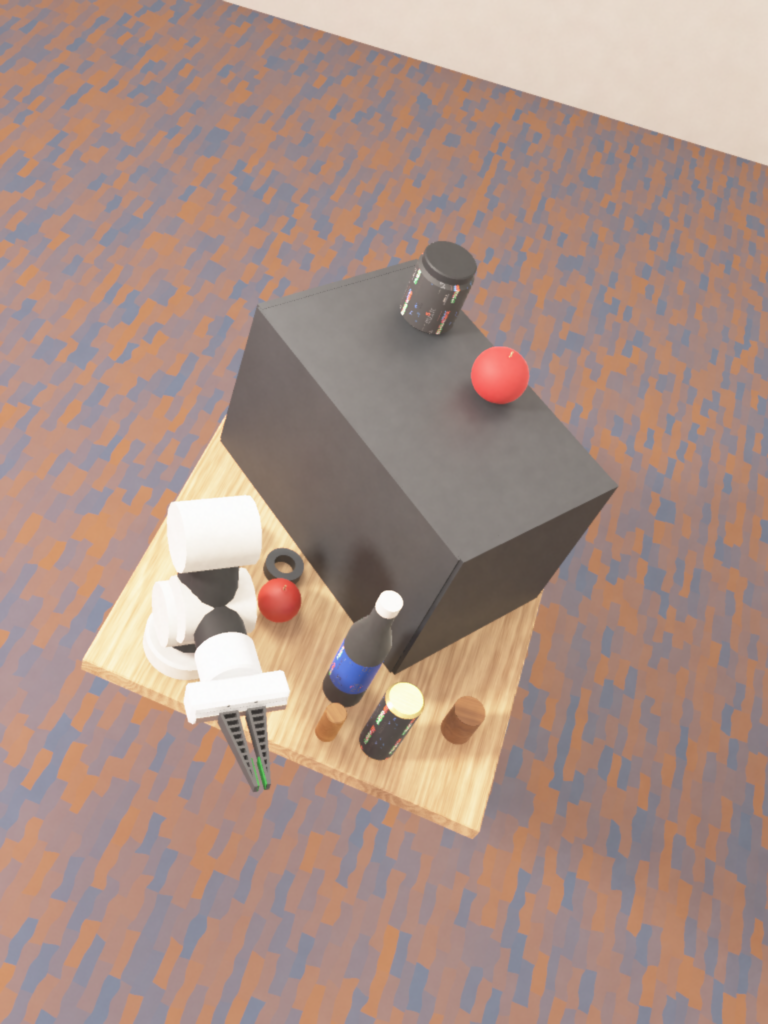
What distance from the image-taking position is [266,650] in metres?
1.60

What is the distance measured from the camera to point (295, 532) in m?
1.71

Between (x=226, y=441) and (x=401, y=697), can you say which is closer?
(x=401, y=697)

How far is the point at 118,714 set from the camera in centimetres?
227.7

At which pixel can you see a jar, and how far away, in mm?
[438,287], 1576 mm

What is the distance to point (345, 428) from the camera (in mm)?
1510

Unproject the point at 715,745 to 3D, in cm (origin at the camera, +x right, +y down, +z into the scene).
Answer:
(77.4, 54.5, 266.2)

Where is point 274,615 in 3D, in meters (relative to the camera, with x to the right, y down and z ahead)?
(-0.153, 0.145, 1.594)

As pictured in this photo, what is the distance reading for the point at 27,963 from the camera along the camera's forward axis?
1959 millimetres

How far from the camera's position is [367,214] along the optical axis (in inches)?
136.75

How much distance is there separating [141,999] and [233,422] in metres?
1.03

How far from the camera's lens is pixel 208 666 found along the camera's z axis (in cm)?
137.1

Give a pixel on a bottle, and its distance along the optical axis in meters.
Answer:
(362,653), 1.472 meters

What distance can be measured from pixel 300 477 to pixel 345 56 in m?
2.78

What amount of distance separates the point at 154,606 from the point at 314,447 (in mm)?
309

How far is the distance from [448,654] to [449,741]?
14.2 centimetres

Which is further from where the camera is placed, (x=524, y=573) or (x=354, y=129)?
(x=354, y=129)

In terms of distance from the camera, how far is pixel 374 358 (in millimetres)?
1585

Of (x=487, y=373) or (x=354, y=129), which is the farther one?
(x=354, y=129)
